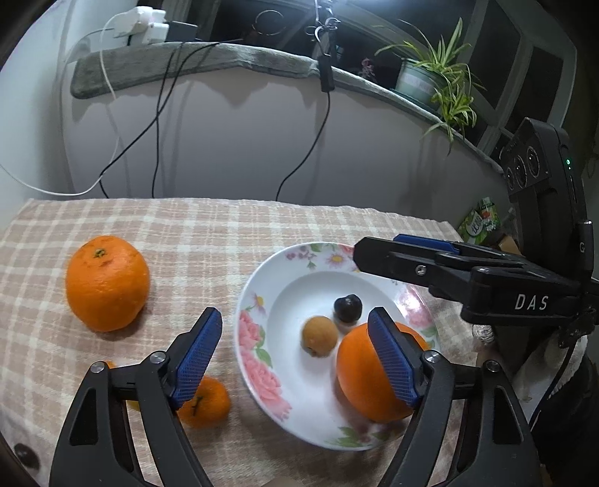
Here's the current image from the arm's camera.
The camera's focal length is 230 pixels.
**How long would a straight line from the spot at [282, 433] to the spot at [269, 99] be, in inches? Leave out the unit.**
17.0

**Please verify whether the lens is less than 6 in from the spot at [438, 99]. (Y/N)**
N

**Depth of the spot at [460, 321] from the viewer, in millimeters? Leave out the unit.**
240

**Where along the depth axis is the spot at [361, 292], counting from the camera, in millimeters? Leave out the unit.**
216

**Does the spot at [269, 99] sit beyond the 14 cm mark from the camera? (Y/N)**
Y

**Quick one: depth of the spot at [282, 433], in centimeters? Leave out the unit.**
12.1

